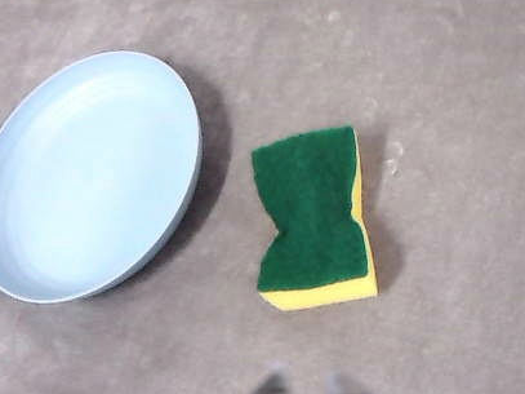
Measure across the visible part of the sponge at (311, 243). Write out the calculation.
Real size ≈ 10.4 cm
Edge pixels: (297, 135), (320, 304)
Size in the image = √((320 - 297)² + (304 - 135)²) = 171 px
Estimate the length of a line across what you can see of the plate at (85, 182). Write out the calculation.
Real size ≈ 19.7 cm
Edge pixels: (16, 297), (158, 60)
Size in the image = √((158 - 16)² + (297 - 60)²) = 276 px
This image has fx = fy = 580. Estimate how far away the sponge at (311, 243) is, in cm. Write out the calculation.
Distance from the camera = focal length · real size / size in the image = 580 · 10.4 / 171 = 35.3 cm
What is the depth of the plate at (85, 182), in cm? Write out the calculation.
Distance from the camera = focal length · real size / size in the image = 580 · 19.7 / 276 = 41.4 cm
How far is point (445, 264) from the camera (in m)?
0.334
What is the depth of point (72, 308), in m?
0.423
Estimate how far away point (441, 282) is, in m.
0.332
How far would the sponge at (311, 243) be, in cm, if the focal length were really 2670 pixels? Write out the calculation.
Distance from the camera = focal length · real size / size in the image = 2670 · 10.4 / 171 = 162.4 cm
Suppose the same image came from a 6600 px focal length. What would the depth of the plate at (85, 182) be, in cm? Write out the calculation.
Distance from the camera = focal length · real size / size in the image = 6600 · 19.7 / 276 = 471.1 cm
